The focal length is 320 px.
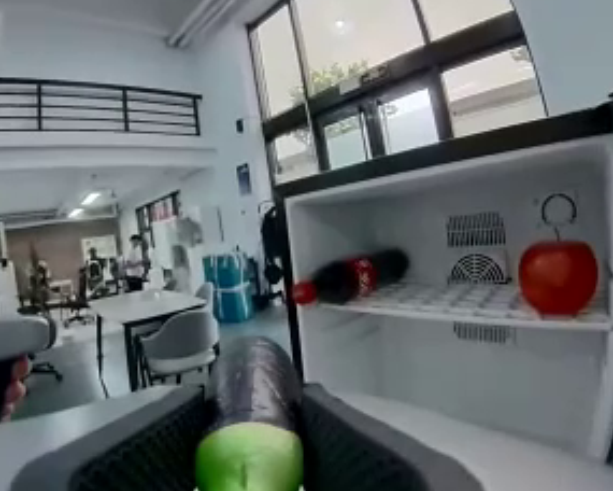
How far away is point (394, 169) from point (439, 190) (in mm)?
207

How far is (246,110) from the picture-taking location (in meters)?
4.277

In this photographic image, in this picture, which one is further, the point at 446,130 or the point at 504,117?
the point at 446,130

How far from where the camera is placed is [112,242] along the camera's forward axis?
15.984ft

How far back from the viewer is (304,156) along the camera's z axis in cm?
417.3

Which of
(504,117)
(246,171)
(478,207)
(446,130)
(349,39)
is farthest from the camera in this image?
(246,171)

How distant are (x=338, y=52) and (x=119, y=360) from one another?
4.245 meters

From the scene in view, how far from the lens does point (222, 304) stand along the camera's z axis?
12.772 ft

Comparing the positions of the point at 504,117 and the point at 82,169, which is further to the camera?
the point at 82,169

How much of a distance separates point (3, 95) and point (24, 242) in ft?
7.417

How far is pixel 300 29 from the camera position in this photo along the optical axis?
3868mm

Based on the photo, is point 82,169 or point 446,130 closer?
point 446,130

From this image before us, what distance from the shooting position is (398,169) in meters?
0.328

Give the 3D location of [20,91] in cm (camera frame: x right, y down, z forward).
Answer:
(-355.7, -193.5, 287.5)

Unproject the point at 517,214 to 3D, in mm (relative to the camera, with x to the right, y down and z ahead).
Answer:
(300, -40, 433)

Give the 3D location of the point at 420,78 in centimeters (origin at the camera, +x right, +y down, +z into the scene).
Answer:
(122.6, -169.8, 311.0)

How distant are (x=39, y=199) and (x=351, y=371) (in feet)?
17.972

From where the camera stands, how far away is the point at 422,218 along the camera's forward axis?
530 millimetres

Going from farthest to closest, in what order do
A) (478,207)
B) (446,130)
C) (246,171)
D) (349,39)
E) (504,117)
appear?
1. (246,171)
2. (349,39)
3. (446,130)
4. (504,117)
5. (478,207)

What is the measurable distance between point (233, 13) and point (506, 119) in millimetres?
3977

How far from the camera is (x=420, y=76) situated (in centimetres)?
310.1

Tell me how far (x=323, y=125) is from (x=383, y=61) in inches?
42.23

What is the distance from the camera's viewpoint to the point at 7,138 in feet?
9.148
